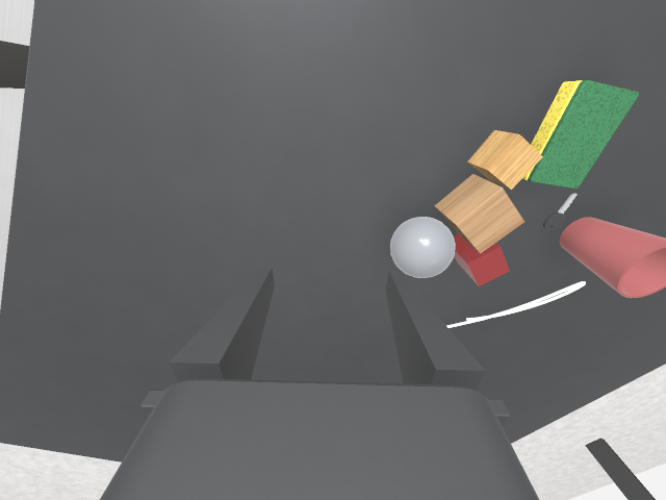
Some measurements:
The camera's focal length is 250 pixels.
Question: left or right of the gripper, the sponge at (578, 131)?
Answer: right

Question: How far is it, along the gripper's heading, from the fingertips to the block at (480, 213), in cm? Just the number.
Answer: 10

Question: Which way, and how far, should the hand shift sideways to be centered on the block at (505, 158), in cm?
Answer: 16 right

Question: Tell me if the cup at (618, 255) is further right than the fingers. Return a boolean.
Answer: true

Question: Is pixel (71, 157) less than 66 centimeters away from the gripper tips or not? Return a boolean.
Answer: true

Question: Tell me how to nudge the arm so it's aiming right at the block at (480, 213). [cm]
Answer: 14 right / 1 up

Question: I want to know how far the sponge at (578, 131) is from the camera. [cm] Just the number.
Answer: 24

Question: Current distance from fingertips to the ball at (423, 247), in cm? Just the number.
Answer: 12

